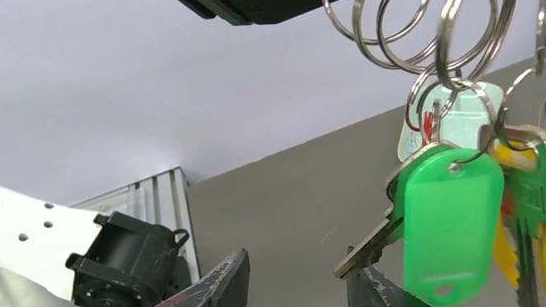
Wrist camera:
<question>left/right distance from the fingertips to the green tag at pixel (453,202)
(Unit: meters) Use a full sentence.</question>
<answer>The left/right gap between the gripper fingers and the green tag at pixel (453,202) measures 0.043 m right.</answer>
